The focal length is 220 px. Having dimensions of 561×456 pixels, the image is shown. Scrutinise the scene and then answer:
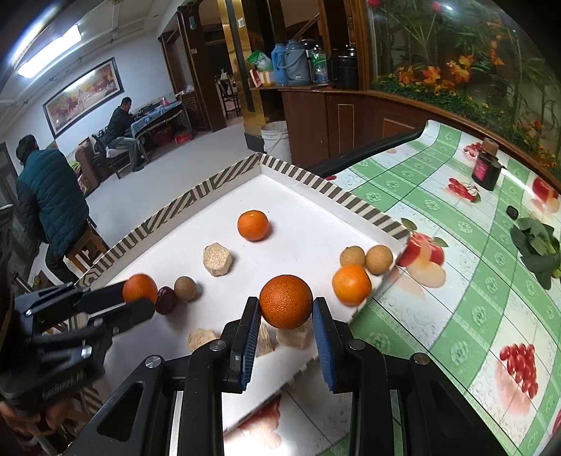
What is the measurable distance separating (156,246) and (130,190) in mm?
2845

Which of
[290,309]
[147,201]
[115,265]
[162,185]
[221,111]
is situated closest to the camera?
[290,309]

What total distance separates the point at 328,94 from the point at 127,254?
134.6 cm

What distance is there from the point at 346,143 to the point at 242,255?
4.549 ft

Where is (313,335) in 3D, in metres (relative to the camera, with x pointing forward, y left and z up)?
(0.161, -0.025, -0.068)

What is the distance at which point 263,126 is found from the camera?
1825 millimetres

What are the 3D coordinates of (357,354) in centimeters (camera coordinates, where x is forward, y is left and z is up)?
(7.1, -2.8, -3.9)

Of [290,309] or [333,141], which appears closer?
[290,309]

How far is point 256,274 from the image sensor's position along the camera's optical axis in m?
0.20

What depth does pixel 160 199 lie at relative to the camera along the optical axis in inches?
74.55

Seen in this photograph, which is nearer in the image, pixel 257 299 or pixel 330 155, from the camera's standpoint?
pixel 257 299

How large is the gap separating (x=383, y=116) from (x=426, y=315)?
128.6cm

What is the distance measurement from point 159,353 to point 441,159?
0.56 meters

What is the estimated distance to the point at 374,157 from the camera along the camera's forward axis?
1.084ft

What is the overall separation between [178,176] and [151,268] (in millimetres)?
2361

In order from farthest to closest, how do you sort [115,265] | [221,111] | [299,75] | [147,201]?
1. [221,111]
2. [147,201]
3. [299,75]
4. [115,265]

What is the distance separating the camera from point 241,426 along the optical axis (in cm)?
12.1

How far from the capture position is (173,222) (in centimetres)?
24.5

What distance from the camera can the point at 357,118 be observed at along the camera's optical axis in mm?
1130

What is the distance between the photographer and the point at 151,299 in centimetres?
13.9

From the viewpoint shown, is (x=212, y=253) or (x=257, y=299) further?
(x=212, y=253)

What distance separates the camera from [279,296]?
0.374 ft

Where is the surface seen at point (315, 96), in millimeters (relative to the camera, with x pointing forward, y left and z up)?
(1099, -210, 962)
